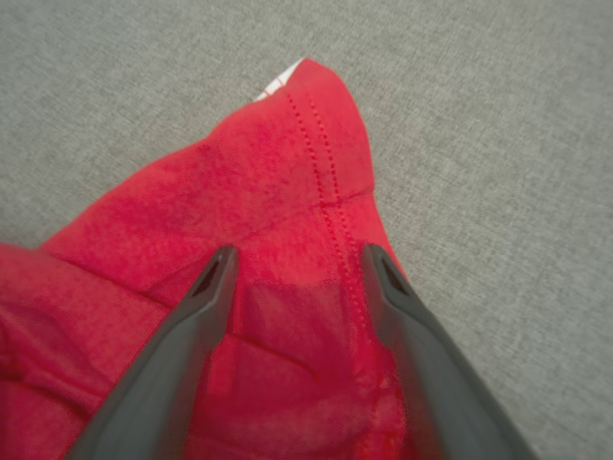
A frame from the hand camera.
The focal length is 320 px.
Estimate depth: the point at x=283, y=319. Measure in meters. In this image, the depth of the point at x=283, y=319 is roughly 0.099 m.
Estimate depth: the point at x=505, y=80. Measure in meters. The point at x=505, y=80 is at a depth of 0.124 m.
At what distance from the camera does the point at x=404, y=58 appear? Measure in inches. The estimated depth of the point at x=404, y=58 from the camera is 4.9 in.
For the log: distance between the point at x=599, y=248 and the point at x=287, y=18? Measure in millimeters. The estimated distance from the point at x=287, y=18 to the point at x=599, y=248 is 143 mm.
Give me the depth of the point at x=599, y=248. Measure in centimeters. The point at x=599, y=248 sits 11.0 cm from the camera.
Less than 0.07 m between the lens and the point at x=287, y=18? no
